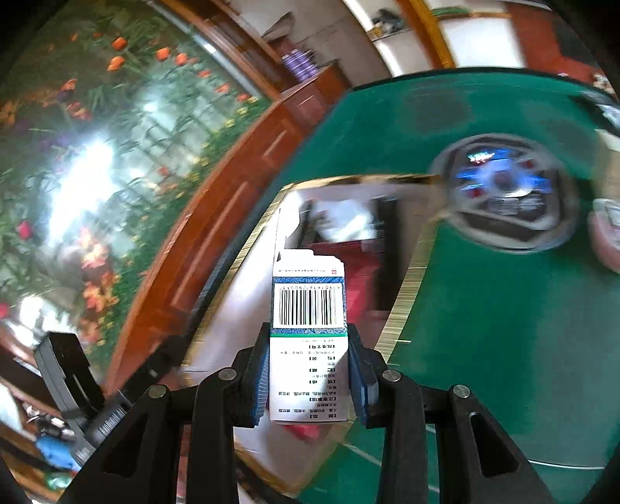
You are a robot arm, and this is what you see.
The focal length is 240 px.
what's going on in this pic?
A black two-fingered gripper holds a small white box with a barcode above a gold-edged open box on a green tabletop, with a floral picture and wood trim to the left.

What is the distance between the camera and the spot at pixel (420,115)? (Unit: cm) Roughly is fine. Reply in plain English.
The camera's distance to the spot at pixel (420,115) comes out to 31 cm.

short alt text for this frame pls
Gripper holding a small white box

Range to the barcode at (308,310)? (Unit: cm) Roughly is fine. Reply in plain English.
The barcode at (308,310) is at a depth of 11 cm.

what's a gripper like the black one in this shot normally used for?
Grasping and holding objects

